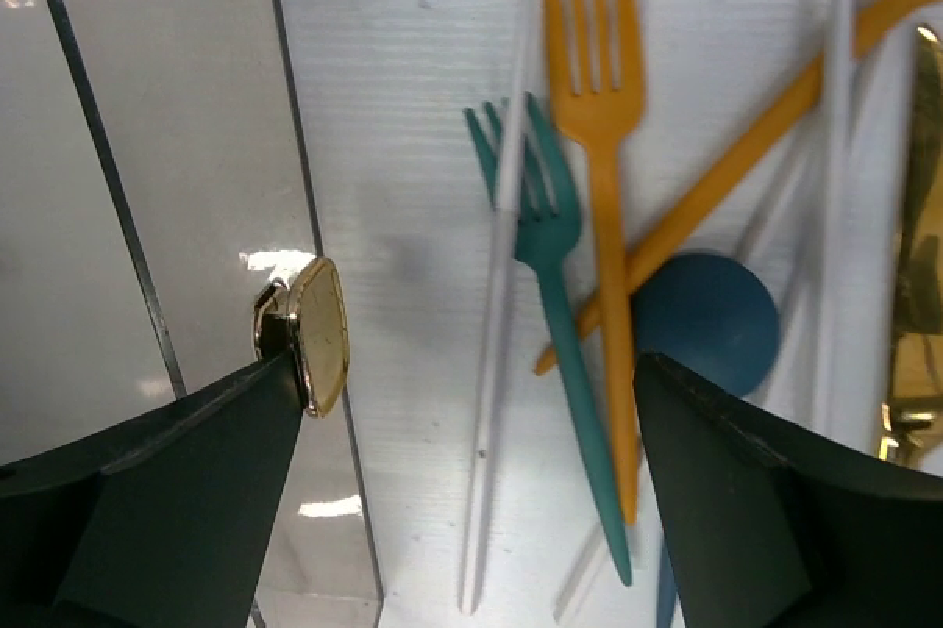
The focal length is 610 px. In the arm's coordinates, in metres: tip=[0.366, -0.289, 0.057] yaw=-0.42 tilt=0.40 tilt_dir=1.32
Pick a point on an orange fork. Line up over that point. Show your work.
Orange fork: at (600, 144)
Spot straight below the gripper: (483, 296)
Error right in the picture ~ 0.030 m
Error up in the picture ~ 0.046 m
Picture right, in the arm's axes = (cos(yaw), sin(yaw)) = (cos(-0.42), sin(-0.42)) = (0.913, -0.408)
Picture up, in the arm's axes = (-sin(yaw), cos(yaw)) = (0.408, 0.913)
Move = error right * picture right + error up * picture up = 0.030 * (0.913, -0.408) + 0.046 * (0.408, 0.913) = (0.046, 0.030) m
Goal = tip + move = (0.366, -0.289) + (0.046, 0.030) = (0.412, -0.259) m
Distance to move = sqrt(0.046**2 + 0.030**2) = 0.055 m
Lined up to begin with (within 0.02 m)? 0.055 >= 0.02, so no
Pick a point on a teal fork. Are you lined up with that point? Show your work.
Teal fork: at (551, 299)
Spot straight below the gripper: (483, 296)
Error right in the picture ~ 0.020 m
Error up in the picture ~ 0.004 m
Picture right, in the arm's axes = (cos(yaw), sin(yaw)) = (cos(-0.42), sin(-0.42)) = (0.913, -0.408)
Picture up, in the arm's axes = (-sin(yaw), cos(yaw)) = (0.408, 0.913)
Move = error right * picture right + error up * picture up = 0.020 * (0.913, -0.408) + 0.004 * (0.408, 0.913) = (0.020, -0.005) m
Goal = tip + move = (0.366, -0.289) + (0.020, -0.005) = (0.386, -0.294) m
Distance to move = sqrt(0.020**2 + (-0.005)**2) = 0.021 m
Lined up (within 0.02 m)? 0.021 >= 0.02, so no
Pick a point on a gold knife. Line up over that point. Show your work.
Gold knife: at (931, 221)
Spot straight below the gripper: (483, 296)
Error right in the picture ~ 0.113 m
Error up in the picture ~ 0.030 m
Picture right, in the arm's axes = (cos(yaw), sin(yaw)) = (cos(-0.42), sin(-0.42)) = (0.913, -0.408)
Picture up, in the arm's axes = (-sin(yaw), cos(yaw)) = (0.408, 0.913)
Move = error right * picture right + error up * picture up = 0.113 * (0.913, -0.408) + 0.030 * (0.408, 0.913) = (0.115, -0.019) m
Goal = tip + move = (0.366, -0.289) + (0.115, -0.019) = (0.481, -0.308) m
Distance to move = sqrt(0.115**2 + (-0.019)**2) = 0.117 m
Lined up to begin with (within 0.02 m)? 0.117 >= 0.02, so no
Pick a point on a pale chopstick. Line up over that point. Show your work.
Pale chopstick: at (494, 378)
Spot straight below the gripper: (483, 296)
Error right in the picture ~ 0.004 m
Error up in the picture ~ -0.030 m
Picture right, in the arm's axes = (cos(yaw), sin(yaw)) = (cos(-0.42), sin(-0.42)) = (0.913, -0.408)
Picture up, in the arm's axes = (-sin(yaw), cos(yaw)) = (0.408, 0.913)
Move = error right * picture right + error up * picture up = 0.004 * (0.913, -0.408) + (-0.030) * (0.408, 0.913) = (-0.009, -0.029) m
Goal = tip + move = (0.366, -0.289) + (-0.009, -0.029) = (0.357, -0.318) m
Distance to move = sqrt((-0.009)**2 + (-0.029)**2) = 0.030 m
Lined up to begin with (within 0.02 m)? 0.030 >= 0.02, so no
